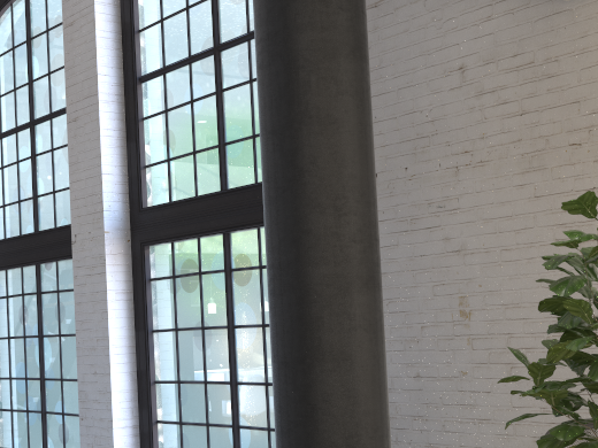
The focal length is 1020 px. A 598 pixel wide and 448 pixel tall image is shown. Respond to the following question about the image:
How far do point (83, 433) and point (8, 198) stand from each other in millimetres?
2999

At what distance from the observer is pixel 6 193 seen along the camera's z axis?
10458 millimetres

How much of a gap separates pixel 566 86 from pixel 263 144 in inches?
62.4

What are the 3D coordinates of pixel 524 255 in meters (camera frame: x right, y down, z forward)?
(1.15, 0.17, 5.35)

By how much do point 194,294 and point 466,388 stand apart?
9.72 feet

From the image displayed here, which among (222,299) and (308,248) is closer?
(308,248)

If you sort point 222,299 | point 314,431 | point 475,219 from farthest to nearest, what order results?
point 222,299 → point 475,219 → point 314,431

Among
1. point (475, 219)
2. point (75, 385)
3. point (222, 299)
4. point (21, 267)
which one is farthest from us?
point (21, 267)

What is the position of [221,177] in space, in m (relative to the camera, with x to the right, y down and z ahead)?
(-0.59, -0.35, 7.71)

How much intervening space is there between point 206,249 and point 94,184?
131 cm

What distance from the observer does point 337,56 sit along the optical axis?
182 inches

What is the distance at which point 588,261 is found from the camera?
8.00ft

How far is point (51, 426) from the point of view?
9.66 m

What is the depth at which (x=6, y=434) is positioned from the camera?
1037 cm

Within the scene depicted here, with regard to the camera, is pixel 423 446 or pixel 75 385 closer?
pixel 423 446

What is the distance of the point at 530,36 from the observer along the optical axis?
5.37 metres

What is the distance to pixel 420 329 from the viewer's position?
19.2 feet

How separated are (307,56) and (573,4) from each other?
147cm

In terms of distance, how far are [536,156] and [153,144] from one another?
397cm

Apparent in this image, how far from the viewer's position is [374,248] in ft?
15.2

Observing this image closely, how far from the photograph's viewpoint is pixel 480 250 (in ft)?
18.2

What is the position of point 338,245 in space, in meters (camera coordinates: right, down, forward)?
(0.17, 0.09, 4.52)

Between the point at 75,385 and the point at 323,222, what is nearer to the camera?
the point at 323,222
